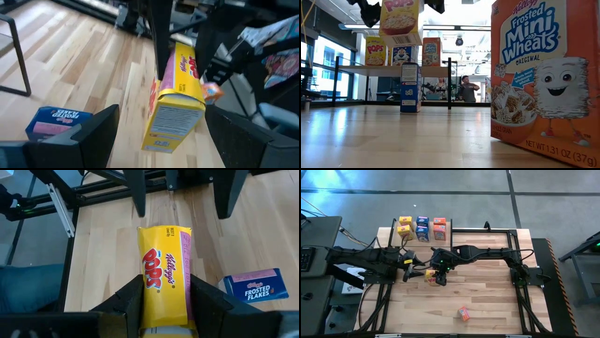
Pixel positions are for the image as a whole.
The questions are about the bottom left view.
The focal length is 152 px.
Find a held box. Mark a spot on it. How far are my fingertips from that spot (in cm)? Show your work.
Where the fingertips would meet: pixel (167, 280), depth ≈ 10.9 cm
Held box: pixel (164, 278), depth ≈ 8.4 cm
Forward = object depth - fingertip depth = 8.4 - 10.9 = -2.5 cm
Right of the fingertips ≈ -0.4 cm
Down from the fingertips ≈ -0.5 cm
Distance = sqrt(forward^2 + right^2 + down^2) = sqrt((-2.5)^2 + (-0.4)^2 + (-0.5)^2) = 2.6 cm
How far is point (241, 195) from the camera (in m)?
0.385
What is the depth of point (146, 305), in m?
0.081
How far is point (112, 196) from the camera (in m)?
0.470
